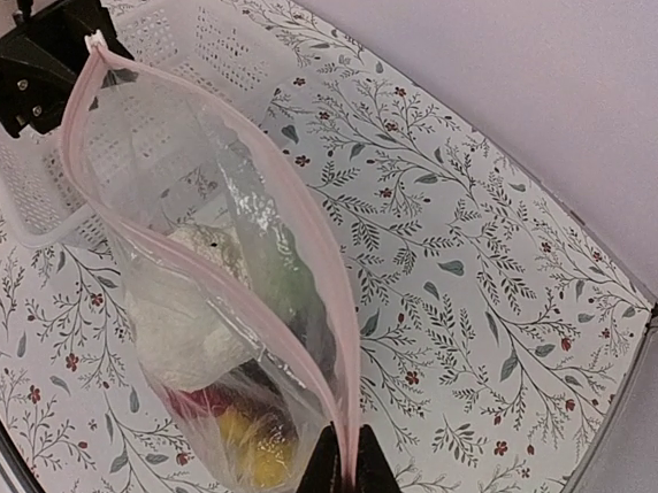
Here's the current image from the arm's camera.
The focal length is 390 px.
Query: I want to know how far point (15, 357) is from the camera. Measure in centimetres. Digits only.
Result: 33
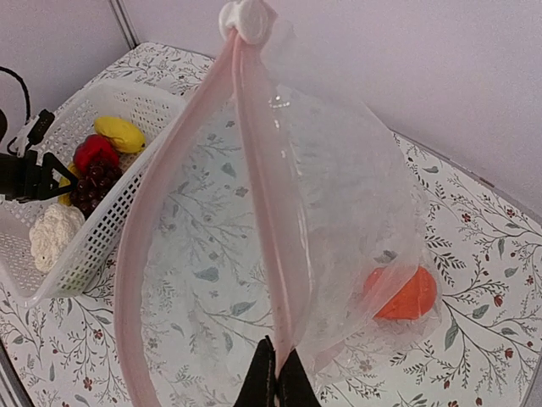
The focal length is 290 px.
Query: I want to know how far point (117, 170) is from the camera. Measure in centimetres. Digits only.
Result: 40
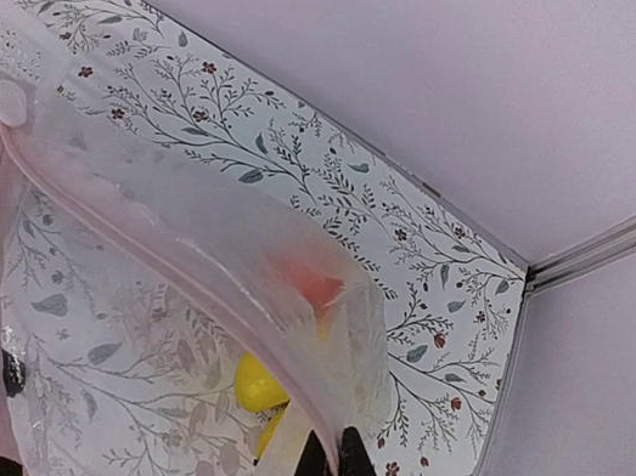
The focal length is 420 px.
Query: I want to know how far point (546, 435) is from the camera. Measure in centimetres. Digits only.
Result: 39
